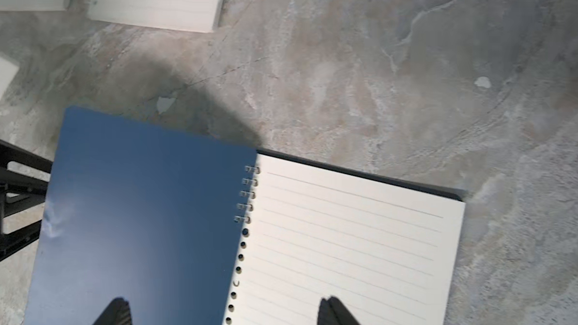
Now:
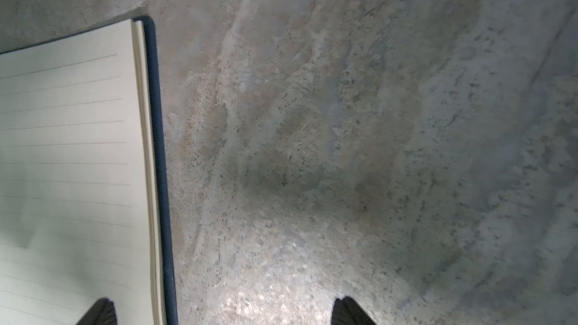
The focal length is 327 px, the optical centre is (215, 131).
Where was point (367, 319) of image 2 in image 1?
on the gripper
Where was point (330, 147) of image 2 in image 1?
[464, 321]
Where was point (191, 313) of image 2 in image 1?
out of view
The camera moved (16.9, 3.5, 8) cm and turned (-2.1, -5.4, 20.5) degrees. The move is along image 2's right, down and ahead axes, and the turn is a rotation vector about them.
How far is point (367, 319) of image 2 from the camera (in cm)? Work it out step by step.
Same point in image 1: it moves with the camera, so can't triangulate
Estimated depth ~ 8.2 cm
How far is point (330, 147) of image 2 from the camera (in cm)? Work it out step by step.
Same point in image 1: (464, 321)
Lens distortion: small, but non-square pixels can throw off triangulation
Estimated depth ~ 11.9 cm
